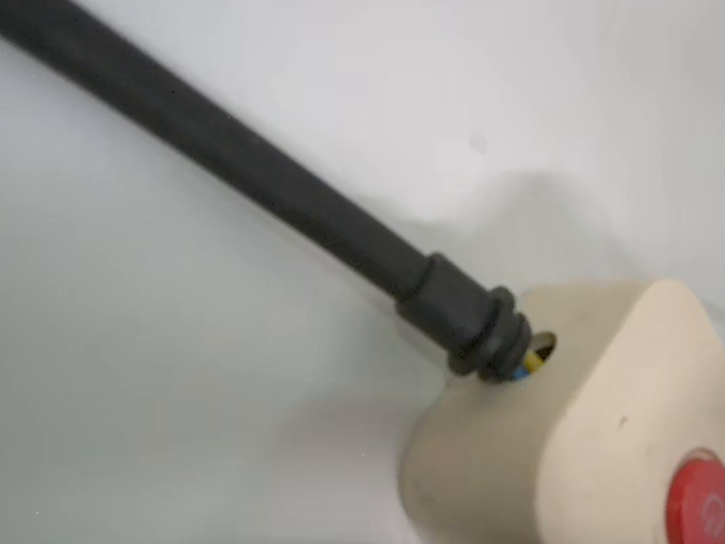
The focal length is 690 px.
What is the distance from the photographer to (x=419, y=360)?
105mm

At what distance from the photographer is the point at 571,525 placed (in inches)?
3.15

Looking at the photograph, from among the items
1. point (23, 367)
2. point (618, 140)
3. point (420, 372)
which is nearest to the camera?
point (23, 367)

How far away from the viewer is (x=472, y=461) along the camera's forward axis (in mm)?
89

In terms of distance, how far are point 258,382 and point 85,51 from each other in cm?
3.9

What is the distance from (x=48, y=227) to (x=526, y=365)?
2.19 inches

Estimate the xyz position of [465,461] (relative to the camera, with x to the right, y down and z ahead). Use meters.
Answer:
(0.014, 0.023, 0.090)

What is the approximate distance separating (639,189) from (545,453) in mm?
72

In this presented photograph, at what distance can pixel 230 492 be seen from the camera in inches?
3.63

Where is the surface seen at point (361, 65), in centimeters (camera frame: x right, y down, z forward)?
(0.1, -2.8, 10.4)

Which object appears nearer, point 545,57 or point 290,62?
point 290,62

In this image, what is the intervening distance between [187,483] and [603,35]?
103 millimetres

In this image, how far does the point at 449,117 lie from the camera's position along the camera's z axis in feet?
0.362

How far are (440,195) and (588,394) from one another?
0.039 meters

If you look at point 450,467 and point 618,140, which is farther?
point 618,140

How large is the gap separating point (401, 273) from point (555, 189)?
0.042 metres

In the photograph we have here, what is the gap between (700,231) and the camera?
0.465 feet

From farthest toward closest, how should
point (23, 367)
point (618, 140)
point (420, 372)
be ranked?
point (618, 140)
point (420, 372)
point (23, 367)

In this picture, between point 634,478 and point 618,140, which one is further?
point 618,140

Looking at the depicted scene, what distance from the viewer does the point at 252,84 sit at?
0.317 ft

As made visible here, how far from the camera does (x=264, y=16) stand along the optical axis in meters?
0.098

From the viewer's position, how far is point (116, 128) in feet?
0.294

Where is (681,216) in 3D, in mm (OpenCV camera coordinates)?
(68, -12, 138)
